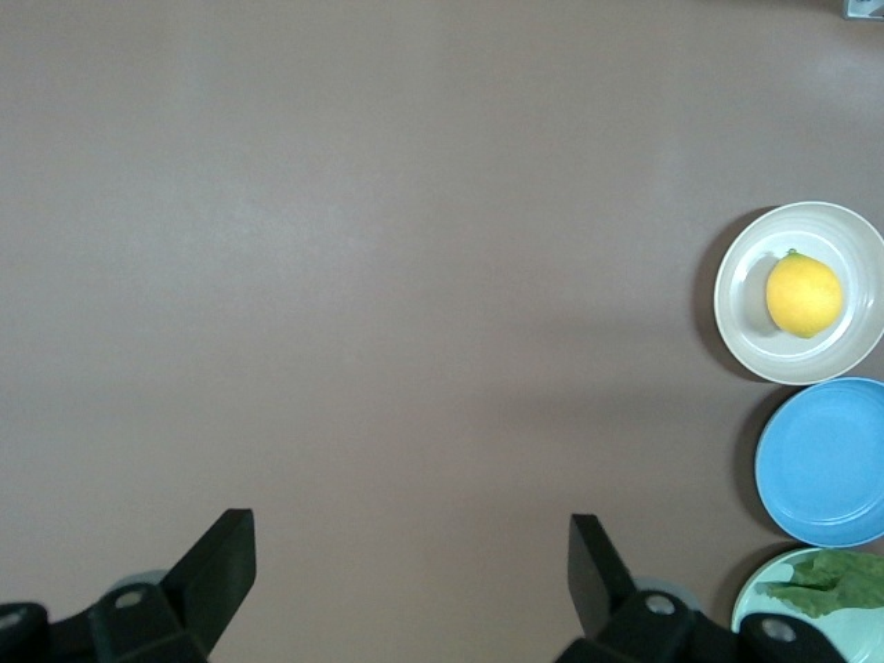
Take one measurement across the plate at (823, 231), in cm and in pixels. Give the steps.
True size ≈ 19.6 cm
Opposite edges: (799, 203), (799, 384)
Size in pixels = 384 − 203 = 181 px
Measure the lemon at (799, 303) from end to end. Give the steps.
True size ≈ 7.5 cm
Opposite edges: (786, 331), (820, 263)
Size in pixels = √((820 − 786)² + (331 − 263)²) = 76 px
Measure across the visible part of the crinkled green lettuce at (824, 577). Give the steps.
True size ≈ 7.6 cm
Opposite edges: (824, 550), (824, 615)
Size in pixels = 615 − 550 = 65 px
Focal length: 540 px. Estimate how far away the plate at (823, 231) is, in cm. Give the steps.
Distance = focal length × true size / size in pixels = 540 × 19.6 / 181 = 58.5 cm
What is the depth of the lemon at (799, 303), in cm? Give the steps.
Distance = focal length × true size / size in pixels = 540 × 7.5 / 76 = 53.3 cm
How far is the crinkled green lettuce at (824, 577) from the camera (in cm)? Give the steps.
Distance = focal length × true size / size in pixels = 540 × 7.6 / 65 = 63.1 cm
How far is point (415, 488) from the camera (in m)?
0.610
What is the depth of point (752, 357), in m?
0.587
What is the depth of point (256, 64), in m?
0.557
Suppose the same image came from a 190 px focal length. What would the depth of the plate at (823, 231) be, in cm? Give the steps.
Distance = focal length × true size / size in pixels = 190 × 19.6 / 181 = 20.6 cm
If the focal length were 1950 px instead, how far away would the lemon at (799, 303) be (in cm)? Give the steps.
Distance = focal length × true size / size in pixels = 1950 × 7.5 / 76 = 192.4 cm
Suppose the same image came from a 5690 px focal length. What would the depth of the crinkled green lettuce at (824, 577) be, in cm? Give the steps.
Distance = focal length × true size / size in pixels = 5690 × 7.6 / 65 = 665.3 cm
